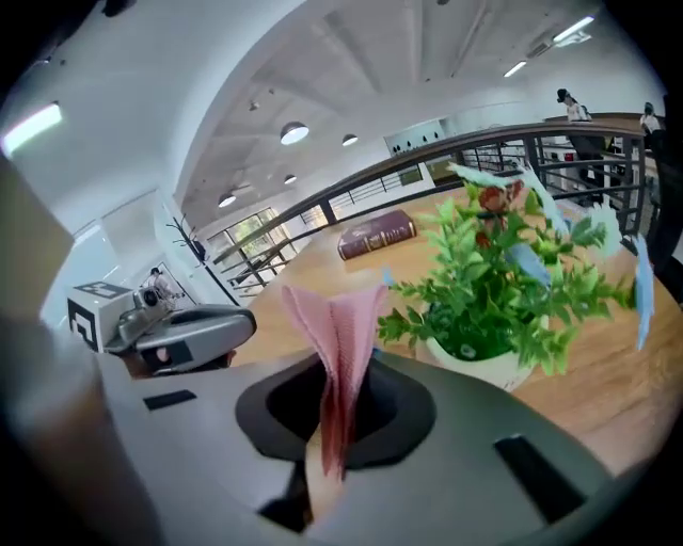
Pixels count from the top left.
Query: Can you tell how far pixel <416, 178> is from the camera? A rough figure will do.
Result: 4.7 meters
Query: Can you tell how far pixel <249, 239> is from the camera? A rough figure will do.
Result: 1.5 meters
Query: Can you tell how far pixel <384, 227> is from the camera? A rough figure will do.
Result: 0.4 meters
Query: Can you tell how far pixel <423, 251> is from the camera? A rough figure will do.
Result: 0.3 meters
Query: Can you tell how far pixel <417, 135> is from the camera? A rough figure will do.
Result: 4.7 meters
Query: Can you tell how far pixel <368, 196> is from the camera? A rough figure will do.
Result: 5.6 meters
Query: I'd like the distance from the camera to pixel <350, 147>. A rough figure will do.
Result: 4.8 meters
